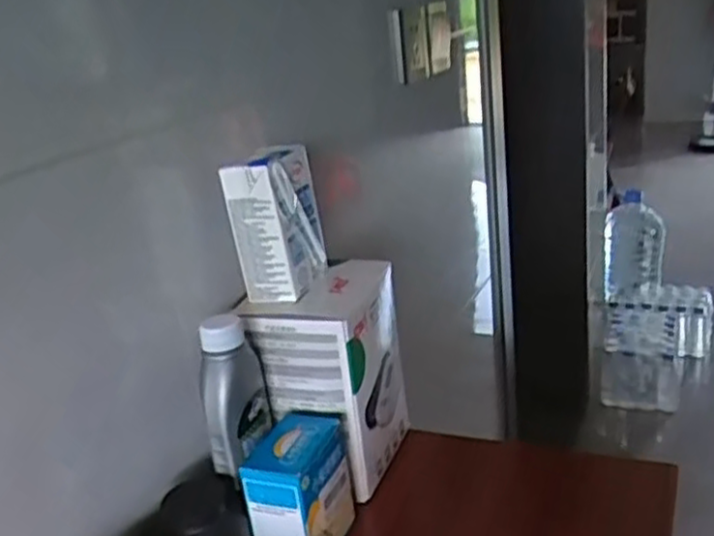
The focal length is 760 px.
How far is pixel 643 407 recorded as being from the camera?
7.223ft

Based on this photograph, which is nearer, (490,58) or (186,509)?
(186,509)

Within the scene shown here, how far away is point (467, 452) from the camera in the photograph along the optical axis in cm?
66.7

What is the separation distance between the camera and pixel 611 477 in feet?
2.047

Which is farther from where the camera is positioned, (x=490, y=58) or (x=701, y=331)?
(x=701, y=331)

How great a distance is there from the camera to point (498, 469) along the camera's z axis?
66.2 centimetres

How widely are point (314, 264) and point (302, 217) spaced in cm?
4.2

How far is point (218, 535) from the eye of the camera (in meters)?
0.504

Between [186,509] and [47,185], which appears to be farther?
[47,185]

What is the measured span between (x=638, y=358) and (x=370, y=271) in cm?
174.0

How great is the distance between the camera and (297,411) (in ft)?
1.880

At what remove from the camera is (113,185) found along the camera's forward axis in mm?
579

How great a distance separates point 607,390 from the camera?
2.189 meters

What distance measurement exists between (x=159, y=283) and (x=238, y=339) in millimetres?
103

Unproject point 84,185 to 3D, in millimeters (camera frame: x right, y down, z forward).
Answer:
(-206, -63, 577)

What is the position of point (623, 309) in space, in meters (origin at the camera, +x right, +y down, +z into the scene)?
(0.870, 0.134, 2.490)

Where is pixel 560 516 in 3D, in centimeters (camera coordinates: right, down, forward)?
(17.5, 21.3, 65.6)

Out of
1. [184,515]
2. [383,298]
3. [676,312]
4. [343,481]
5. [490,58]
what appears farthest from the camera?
[676,312]

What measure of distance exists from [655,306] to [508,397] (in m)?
1.415

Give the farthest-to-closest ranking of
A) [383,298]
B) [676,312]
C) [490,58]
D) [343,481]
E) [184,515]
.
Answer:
[676,312] → [490,58] → [383,298] → [343,481] → [184,515]

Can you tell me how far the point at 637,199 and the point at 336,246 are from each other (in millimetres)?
1154

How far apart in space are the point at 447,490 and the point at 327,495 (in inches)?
7.63

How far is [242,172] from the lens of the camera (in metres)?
0.543
